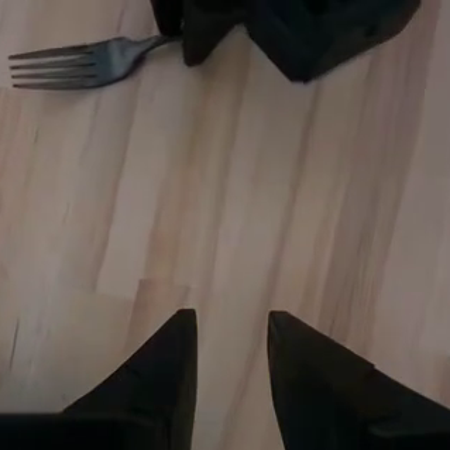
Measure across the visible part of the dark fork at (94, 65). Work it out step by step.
True span ≈ 2.4 cm
Opposite edges: (91, 44), (98, 86)
Span in pixels = sqrt((98 - 91)^2 + (86 - 44)^2) = 43 px
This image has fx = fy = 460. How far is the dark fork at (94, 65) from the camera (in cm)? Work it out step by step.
Depth = focal length * true span / span in pixels = 460 * 2.4 / 43 = 25.7 cm
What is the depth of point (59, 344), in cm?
24.3
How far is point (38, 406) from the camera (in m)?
0.242
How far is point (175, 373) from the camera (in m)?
0.072
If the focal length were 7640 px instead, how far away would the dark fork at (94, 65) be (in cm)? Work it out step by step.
Depth = focal length * true span / span in pixels = 7640 * 2.4 / 43 = 426.4 cm
